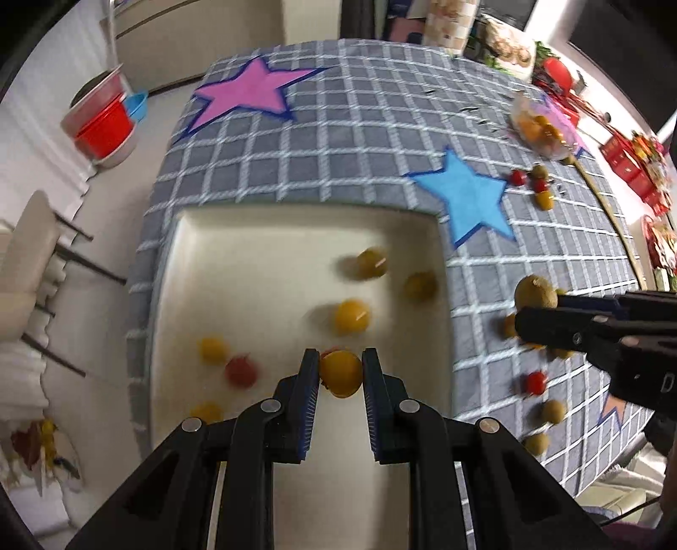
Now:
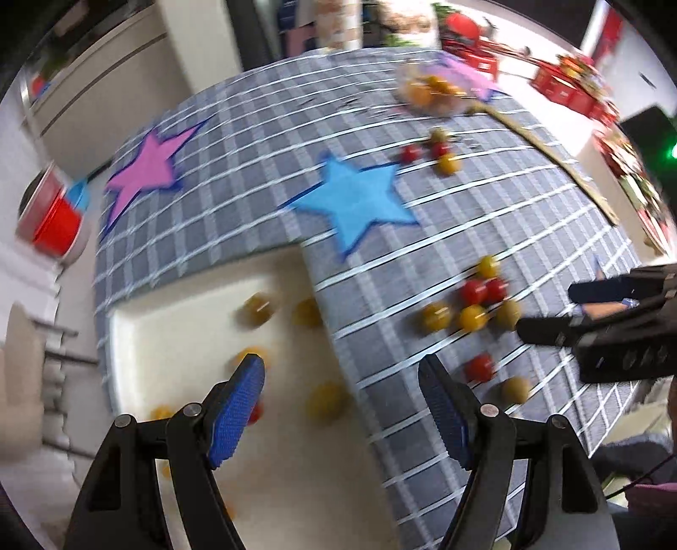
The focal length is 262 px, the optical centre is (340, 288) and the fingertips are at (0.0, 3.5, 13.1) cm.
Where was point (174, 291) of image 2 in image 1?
[265, 215]
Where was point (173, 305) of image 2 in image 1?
[260, 229]
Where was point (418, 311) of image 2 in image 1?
[504, 316]
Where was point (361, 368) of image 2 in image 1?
[457, 351]
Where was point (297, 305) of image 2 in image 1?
[412, 274]
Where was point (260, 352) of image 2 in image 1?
[363, 309]
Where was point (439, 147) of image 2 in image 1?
[542, 182]
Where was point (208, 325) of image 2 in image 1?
[301, 262]
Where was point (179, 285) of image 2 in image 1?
[273, 211]
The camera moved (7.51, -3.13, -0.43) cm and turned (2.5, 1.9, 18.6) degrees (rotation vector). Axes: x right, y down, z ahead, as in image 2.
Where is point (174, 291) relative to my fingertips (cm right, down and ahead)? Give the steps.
In image 1: (265, 215)
Lens distortion: too large to triangulate
Depth ≈ 19.7 cm
Right of the camera ≈ -14.7 cm
Down from the camera ≈ 0.3 cm
Offset = (right, down, depth) - fingertips = (-14.7, 0.3, 19.7) - (0.0, 3.5, 13.1) = (-14.7, -3.2, 6.6) cm
Between the fingers? no
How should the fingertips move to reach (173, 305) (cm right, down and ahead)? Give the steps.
In image 1: (260, 229)
Lens distortion: too large to triangulate
Depth ≈ 21.1 cm
Right of the camera ≈ -15.8 cm
Down from the camera ≈ 1.6 cm
Offset = (right, down, depth) - fingertips = (-15.8, 1.6, 21.1) - (0.0, 3.5, 13.1) = (-15.8, -1.9, 8.0) cm
Between the fingers? no
